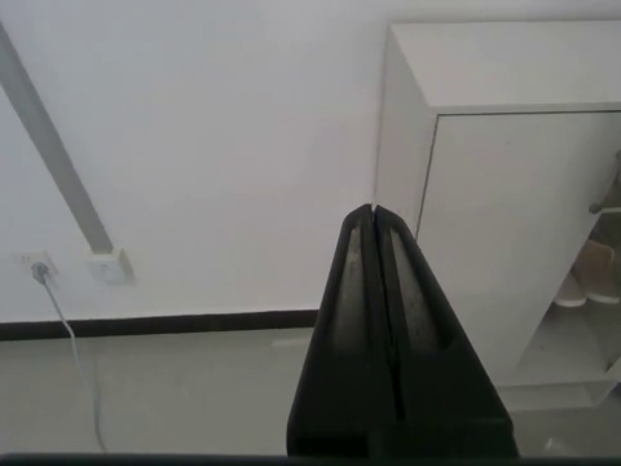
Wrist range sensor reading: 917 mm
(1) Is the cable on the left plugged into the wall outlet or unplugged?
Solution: Plugged in
(2) If I'm looking through this camera, how far away is the spot at (202,242) in millimetres?
Solution: Close to 831 mm.
(3) Less than 310 mm from the camera: is that where the spot at (177,20) is?
Solution: No.
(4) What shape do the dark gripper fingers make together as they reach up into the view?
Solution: They form a tall, narrow shape that tapers to a point at the top.
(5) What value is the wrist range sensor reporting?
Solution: The wrist range sensor is reporting 917 mm.
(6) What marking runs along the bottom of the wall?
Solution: A dark, solid band runs along the base of the wall.
(7) closest to cam between the spot at (424,79) and the spot at (9,299)?
Solution: The spot at (424,79) is closest.
(8) What's the depth to the open cabinet at (547,65) in millimetres?
Solution: Roughly 429 mm from the viewpoint.
